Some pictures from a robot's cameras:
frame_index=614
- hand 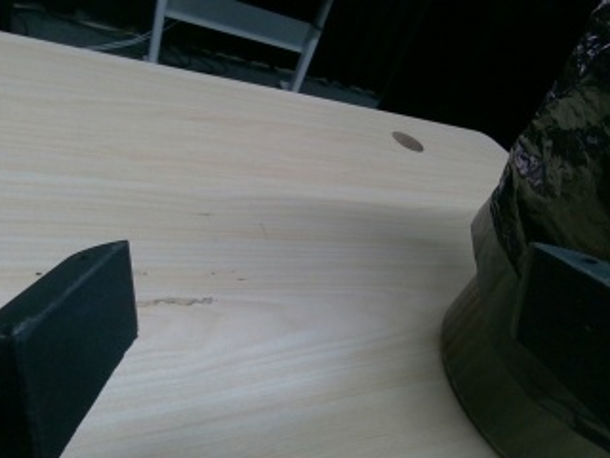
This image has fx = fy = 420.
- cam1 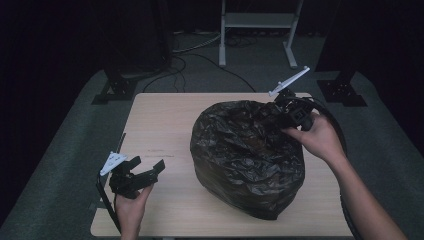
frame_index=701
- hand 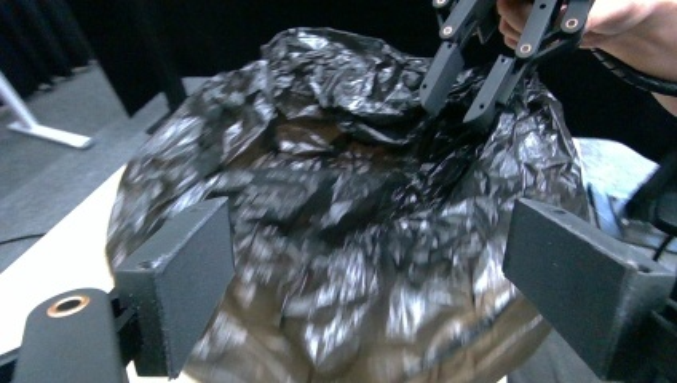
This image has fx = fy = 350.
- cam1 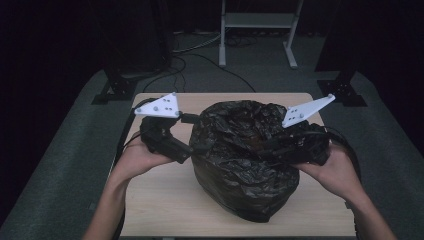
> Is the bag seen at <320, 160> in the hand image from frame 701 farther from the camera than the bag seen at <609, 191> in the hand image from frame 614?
yes
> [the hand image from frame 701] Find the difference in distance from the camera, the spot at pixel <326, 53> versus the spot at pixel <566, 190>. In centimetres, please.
10.0 centimetres
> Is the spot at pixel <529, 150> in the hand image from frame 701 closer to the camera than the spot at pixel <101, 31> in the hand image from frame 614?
yes
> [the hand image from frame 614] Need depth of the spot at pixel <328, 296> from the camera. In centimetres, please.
30.3 centimetres
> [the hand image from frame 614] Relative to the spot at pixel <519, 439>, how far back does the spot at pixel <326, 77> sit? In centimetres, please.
245.1 centimetres
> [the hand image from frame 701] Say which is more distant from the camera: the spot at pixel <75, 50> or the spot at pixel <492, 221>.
the spot at pixel <75, 50>
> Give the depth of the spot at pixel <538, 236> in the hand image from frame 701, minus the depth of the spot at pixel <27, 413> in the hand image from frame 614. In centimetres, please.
2.6 centimetres
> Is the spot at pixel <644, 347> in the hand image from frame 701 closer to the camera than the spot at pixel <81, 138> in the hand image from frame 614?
yes
